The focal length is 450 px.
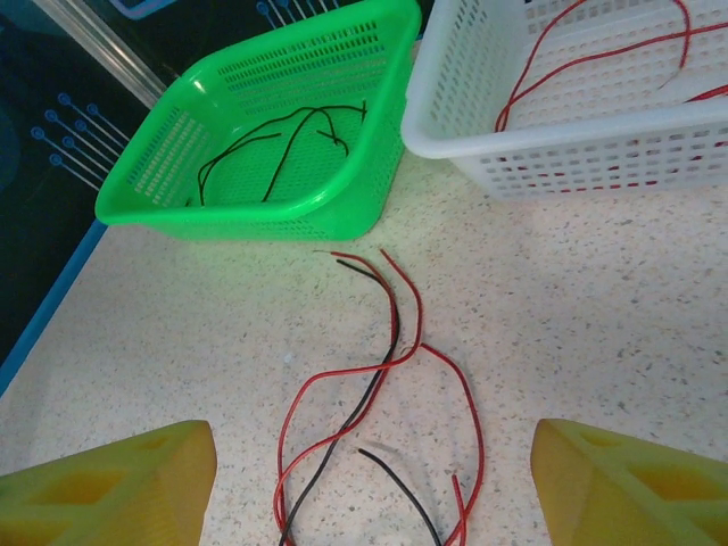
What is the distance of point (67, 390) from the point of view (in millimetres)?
522

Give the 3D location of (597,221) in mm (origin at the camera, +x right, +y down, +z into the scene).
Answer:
(166, -40, 317)

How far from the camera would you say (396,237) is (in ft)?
1.309

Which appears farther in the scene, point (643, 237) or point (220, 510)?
point (220, 510)

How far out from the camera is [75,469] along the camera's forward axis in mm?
72

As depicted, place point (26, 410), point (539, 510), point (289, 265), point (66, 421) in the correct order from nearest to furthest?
point (539, 510) → point (289, 265) → point (66, 421) → point (26, 410)

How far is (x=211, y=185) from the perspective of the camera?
0.589m

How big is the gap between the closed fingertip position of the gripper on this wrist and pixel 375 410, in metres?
0.240

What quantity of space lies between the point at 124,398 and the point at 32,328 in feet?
1.072

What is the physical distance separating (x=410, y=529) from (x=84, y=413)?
39.6 cm

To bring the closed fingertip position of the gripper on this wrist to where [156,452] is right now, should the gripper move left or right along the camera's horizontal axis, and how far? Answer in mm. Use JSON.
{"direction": "left", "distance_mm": 37}

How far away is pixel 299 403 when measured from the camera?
0.358 m

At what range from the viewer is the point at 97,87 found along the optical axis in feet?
2.459

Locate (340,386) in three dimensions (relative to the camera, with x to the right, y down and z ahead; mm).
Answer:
(-19, 85, 348)

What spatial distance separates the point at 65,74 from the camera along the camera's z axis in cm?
70.8

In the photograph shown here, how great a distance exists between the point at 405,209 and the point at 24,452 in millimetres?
506

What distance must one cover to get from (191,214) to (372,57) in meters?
0.257

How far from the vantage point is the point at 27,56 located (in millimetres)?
666

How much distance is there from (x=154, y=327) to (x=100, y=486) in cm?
47.6

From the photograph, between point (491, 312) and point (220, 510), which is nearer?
point (491, 312)

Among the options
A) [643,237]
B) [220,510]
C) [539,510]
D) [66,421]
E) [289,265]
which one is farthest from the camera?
[66,421]

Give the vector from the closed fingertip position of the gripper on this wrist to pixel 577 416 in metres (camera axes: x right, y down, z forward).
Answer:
(0.124, 0.048, 0.168)

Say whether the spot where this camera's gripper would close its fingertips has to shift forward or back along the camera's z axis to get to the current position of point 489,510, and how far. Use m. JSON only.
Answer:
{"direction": "forward", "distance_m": 0.165}

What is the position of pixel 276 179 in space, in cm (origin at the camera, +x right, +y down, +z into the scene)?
(-10.4, -11.6, 52.5)

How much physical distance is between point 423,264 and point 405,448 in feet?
0.479

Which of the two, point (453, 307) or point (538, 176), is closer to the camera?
point (538, 176)

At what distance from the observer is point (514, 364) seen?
0.294 m
